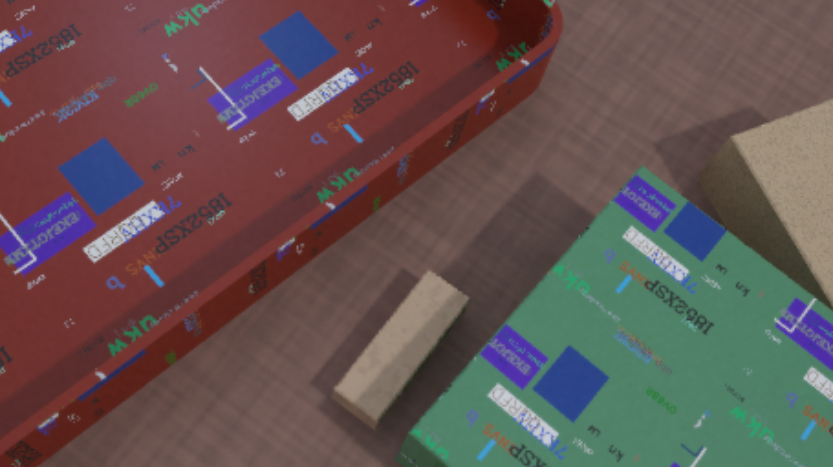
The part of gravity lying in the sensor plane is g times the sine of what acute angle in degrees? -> 26
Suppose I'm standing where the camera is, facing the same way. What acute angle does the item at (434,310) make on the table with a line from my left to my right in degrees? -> 54
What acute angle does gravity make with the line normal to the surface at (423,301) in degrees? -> 0
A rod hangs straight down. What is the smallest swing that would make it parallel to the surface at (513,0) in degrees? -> 0
